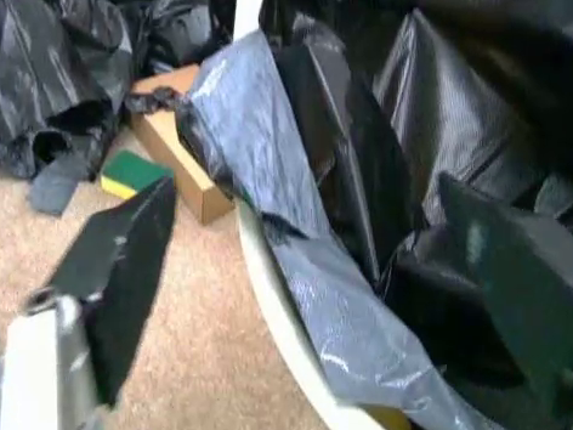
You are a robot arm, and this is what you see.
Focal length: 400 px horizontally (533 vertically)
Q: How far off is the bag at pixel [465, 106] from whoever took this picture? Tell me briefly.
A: The depth is 0.243 metres.
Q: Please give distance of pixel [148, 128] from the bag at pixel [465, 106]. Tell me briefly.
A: They're about 0.593 metres apart.
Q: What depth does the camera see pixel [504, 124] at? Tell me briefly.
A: Maybe 0.237 metres.
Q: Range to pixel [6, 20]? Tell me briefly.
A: I'd say 0.593 metres.
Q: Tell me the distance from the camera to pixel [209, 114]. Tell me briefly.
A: It's roughly 0.161 metres from the lens.
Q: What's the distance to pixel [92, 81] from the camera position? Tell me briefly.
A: It's roughly 0.665 metres from the lens.
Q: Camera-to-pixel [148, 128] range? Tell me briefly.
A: Depth: 0.706 metres.
